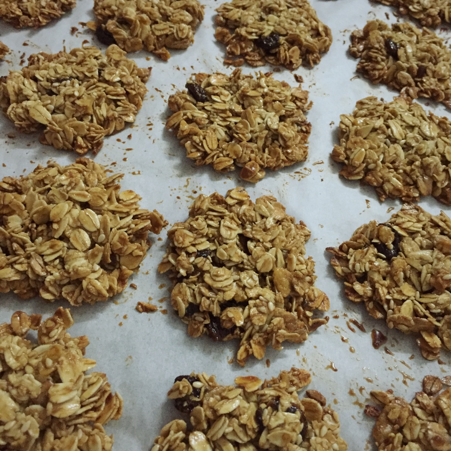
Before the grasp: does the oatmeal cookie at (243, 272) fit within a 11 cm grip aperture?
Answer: Yep.
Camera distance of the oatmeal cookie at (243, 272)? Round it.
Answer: 25 cm.
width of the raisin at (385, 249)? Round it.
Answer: 1 cm.
